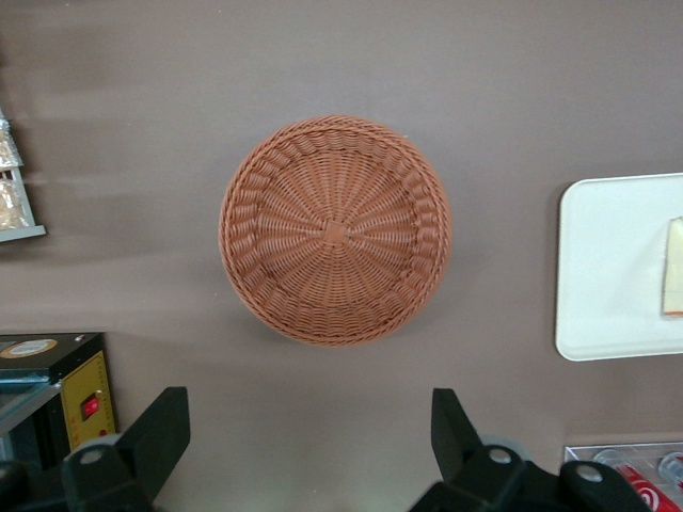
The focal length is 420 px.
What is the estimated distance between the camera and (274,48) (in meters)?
0.531

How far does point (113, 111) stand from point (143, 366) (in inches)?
14.31

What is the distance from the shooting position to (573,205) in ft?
1.878

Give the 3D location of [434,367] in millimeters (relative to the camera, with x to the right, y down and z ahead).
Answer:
(136, 159, 622)

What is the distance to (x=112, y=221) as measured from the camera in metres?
0.573

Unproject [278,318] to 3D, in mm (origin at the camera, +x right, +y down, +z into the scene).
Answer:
(-89, 76, 556)

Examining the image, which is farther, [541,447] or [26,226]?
[541,447]

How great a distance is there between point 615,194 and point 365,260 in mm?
359

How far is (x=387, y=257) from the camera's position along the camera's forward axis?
57.4cm

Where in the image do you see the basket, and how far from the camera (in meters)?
(336, 228), 0.566 meters

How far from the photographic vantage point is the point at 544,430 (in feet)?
2.118

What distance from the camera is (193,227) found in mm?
576

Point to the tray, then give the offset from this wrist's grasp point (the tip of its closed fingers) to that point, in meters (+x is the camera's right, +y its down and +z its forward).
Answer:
(608, 268), offset (0.393, -0.043, 0.429)

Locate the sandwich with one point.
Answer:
(672, 280)

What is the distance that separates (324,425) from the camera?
639 mm

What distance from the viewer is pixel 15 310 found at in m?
0.598

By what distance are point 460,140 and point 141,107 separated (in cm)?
42.7

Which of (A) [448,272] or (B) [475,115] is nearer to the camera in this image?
(B) [475,115]

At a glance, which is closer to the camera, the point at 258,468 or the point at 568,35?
the point at 568,35

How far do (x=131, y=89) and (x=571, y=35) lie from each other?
1.892 ft
